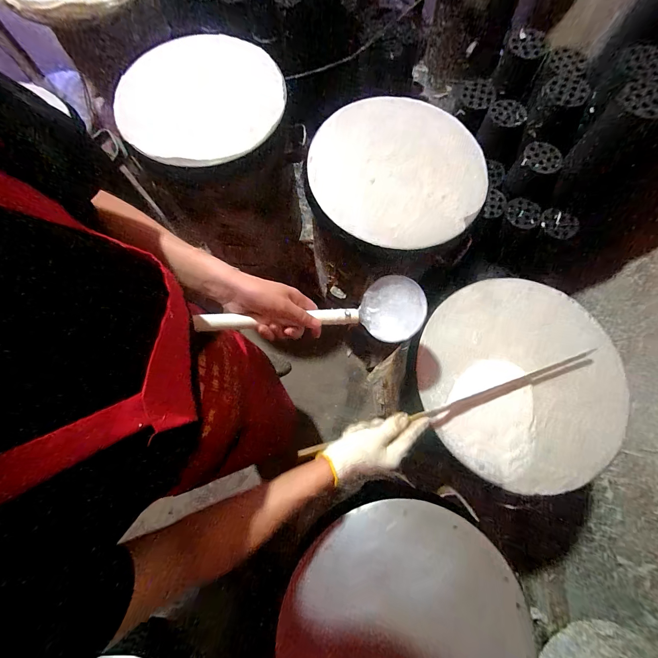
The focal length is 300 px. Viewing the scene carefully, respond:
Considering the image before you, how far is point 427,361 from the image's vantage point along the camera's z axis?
54.4 centimetres

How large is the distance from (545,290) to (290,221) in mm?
759

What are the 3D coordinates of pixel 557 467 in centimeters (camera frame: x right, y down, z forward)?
(37.5, 22.8, 49.8)

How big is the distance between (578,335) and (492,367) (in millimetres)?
170

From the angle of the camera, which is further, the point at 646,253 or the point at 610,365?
the point at 646,253

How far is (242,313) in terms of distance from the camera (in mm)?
381

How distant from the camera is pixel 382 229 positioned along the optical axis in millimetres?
598

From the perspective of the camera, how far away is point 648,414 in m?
0.827

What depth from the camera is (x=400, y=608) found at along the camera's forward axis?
0.449 m

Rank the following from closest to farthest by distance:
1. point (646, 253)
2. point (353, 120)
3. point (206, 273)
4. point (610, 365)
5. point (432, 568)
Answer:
point (206, 273)
point (432, 568)
point (610, 365)
point (353, 120)
point (646, 253)

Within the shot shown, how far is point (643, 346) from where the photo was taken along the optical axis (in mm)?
866

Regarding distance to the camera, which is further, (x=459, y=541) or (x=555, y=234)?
(x=555, y=234)

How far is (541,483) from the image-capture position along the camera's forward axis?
0.492m

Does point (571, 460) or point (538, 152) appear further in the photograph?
point (538, 152)

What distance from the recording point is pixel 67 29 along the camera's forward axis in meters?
0.772

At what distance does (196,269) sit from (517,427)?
55.5 centimetres

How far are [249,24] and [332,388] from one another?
4.766 feet

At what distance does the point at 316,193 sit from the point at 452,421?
0.502 meters

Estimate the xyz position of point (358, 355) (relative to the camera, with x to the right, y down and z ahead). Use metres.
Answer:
(0.131, 0.121, 1.359)

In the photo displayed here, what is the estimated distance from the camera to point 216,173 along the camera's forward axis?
887 mm

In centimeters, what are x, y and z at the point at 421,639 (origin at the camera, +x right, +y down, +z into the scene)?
(13.5, 45.5, 44.3)

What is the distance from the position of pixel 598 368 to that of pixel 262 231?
0.945 meters

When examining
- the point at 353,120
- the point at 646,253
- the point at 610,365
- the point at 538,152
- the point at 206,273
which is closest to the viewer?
the point at 206,273
